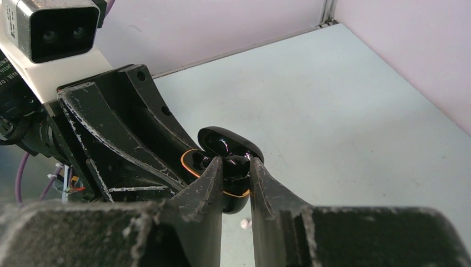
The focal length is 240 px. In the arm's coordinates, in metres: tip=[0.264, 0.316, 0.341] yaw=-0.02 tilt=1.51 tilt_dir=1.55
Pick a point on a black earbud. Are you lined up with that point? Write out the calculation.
Black earbud: pixel (237, 166)
Where the gripper would land if lowered vertically: (252, 254)
Error right in the image ≈ 0.001 m
Error up in the image ≈ -0.001 m
Image right, in the arm's axes = (cos(yaw), sin(yaw)) = (cos(-0.02), sin(-0.02)) = (1.000, -0.020)
Image up, in the arm's axes = (-sin(yaw), cos(yaw)) = (0.020, 1.000)
Move = error right * image right + error up * image up = 0.001 * (1.000, -0.020) + (-0.001) * (0.020, 1.000) = (0.001, -0.001) m
Goal = tip + move = (0.264, 0.316) + (0.001, -0.001) = (0.265, 0.315) m
Distance to move = sqrt(0.001^2 + (-0.001)^2) = 0.001 m
Lined up (within 0.02 m)? 0.001 < 0.02, so yes
